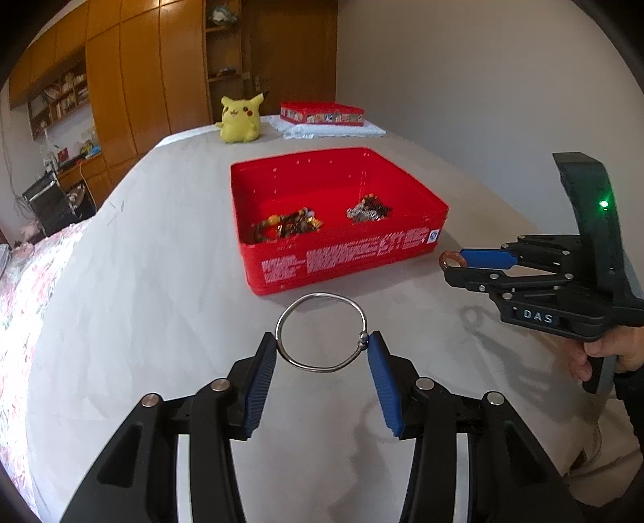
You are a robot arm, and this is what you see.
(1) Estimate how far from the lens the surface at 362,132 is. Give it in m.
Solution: Approximately 0.716 metres.
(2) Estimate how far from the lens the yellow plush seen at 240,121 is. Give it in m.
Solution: Approximately 0.585 metres.
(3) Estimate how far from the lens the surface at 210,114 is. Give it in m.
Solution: Approximately 1.592 metres.
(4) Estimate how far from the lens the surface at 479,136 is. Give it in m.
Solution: Approximately 0.895 metres.
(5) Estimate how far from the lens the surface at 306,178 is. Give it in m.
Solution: Approximately 0.411 metres.
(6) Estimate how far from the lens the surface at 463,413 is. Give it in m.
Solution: Approximately 0.062 metres.
